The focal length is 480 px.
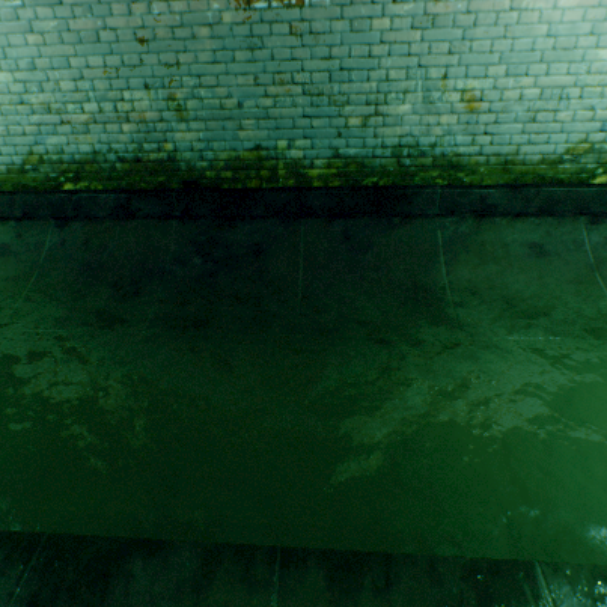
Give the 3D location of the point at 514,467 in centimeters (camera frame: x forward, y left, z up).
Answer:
(297, -126, -99)

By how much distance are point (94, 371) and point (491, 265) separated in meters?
3.43

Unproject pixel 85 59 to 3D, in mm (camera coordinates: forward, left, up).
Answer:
(3972, 1853, 2060)

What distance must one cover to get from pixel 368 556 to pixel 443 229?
298 centimetres

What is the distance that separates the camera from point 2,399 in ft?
11.3

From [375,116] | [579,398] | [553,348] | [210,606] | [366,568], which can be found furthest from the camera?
[375,116]

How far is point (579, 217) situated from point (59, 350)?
4672 millimetres

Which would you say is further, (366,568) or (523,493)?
(523,493)

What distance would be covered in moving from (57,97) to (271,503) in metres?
3.85

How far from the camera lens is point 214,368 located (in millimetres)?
3679

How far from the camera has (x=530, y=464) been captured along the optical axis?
2.98m

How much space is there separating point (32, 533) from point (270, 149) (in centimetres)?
344

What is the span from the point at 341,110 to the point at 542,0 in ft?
5.38

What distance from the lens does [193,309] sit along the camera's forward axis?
4.04 meters

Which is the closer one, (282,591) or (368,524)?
(282,591)

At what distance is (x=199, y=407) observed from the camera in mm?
3368

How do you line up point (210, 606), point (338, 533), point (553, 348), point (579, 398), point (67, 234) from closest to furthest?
1. point (210, 606)
2. point (338, 533)
3. point (579, 398)
4. point (553, 348)
5. point (67, 234)

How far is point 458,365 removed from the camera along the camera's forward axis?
367cm

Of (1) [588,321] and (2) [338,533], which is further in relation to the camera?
(1) [588,321]

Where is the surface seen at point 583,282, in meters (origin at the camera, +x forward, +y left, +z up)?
(4.16, -2.33, 0.18)

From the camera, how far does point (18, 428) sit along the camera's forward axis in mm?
3234

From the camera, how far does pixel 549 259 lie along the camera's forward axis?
430cm

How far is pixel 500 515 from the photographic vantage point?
8.94 feet
